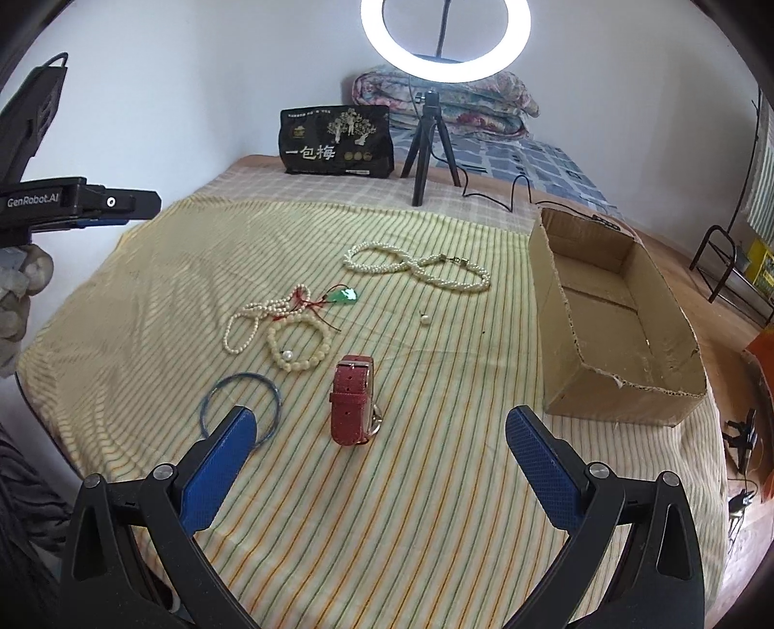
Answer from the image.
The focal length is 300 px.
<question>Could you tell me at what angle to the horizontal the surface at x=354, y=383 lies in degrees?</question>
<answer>3</answer>
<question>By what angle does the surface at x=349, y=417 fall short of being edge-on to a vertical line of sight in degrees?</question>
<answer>51</answer>
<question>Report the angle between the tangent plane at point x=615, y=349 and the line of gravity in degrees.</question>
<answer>87</answer>
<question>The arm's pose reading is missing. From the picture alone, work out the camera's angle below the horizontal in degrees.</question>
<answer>46</answer>
